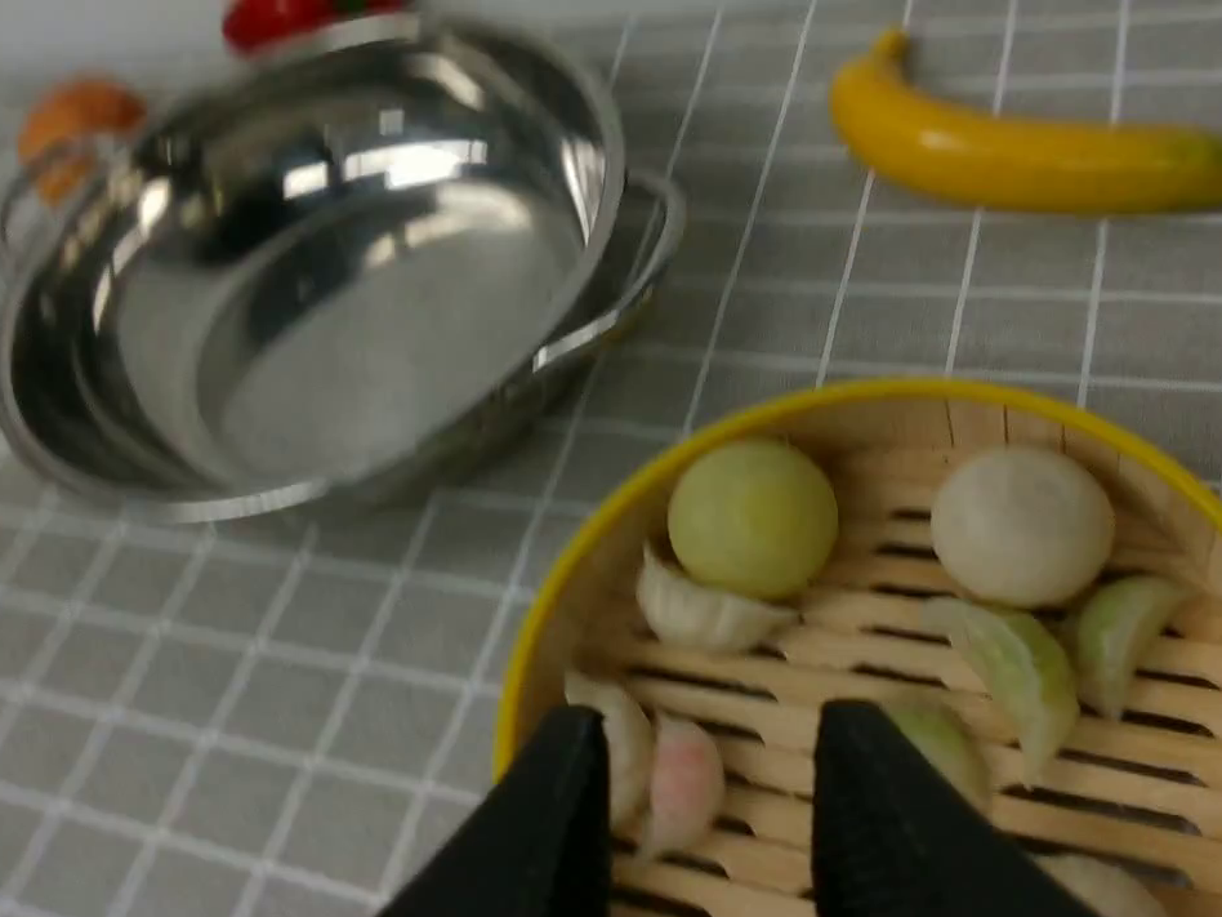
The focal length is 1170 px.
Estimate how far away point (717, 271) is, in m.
0.527
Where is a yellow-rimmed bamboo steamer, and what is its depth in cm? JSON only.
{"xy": [1189, 788], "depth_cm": 33.3}
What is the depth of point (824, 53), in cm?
58.7
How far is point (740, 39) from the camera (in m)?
0.615
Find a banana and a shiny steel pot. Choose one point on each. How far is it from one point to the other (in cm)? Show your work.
Banana: at (1029, 165), depth ≈ 46.3 cm
Shiny steel pot: at (324, 288), depth ≈ 59.4 cm
Gap in the image plane ≈ 31.8 cm
Depth gap = 59.4 - 46.3 = 13.1 cm
Total distance = √(gap in the image plane² + depth gap²) = √(31.8² + 13.1²) = 34.4 cm
